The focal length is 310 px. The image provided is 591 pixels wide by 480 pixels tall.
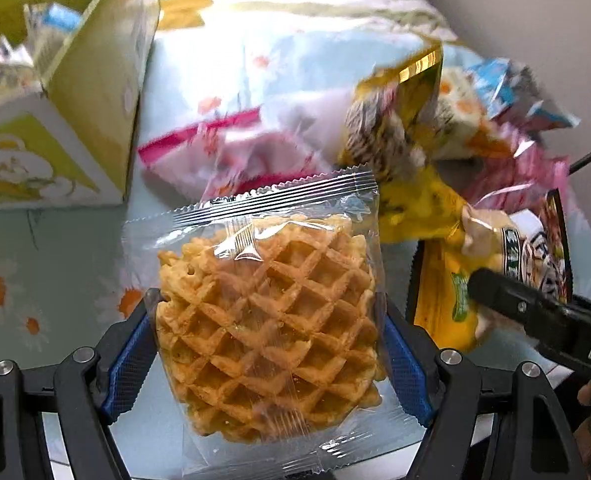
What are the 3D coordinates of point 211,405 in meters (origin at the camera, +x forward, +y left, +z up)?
(0.083, 0.025, -0.052)

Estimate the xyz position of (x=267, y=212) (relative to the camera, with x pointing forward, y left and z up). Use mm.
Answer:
(104, 10, 10)

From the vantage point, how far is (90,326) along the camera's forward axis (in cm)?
16.5

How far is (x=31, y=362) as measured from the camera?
0.14 metres

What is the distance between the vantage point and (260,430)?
3.25 inches

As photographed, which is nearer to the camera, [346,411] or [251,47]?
[346,411]

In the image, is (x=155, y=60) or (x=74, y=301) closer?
(x=74, y=301)

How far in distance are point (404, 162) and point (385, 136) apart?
0.065 ft

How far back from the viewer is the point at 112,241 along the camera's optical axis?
0.18m

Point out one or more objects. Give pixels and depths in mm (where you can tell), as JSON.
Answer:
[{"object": "open green cardboard box", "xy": [20, 74]}, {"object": "golden waffle", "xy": [263, 357], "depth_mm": 87}]

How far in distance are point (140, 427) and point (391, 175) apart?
22.3cm

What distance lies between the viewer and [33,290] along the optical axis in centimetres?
16.1

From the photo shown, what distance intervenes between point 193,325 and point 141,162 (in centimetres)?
17.0

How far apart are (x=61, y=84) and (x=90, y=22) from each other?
0.04m

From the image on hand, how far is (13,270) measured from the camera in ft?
0.53

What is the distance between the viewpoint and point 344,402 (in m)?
0.09

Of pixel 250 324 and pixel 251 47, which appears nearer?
pixel 250 324

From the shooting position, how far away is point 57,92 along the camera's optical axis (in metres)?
0.09
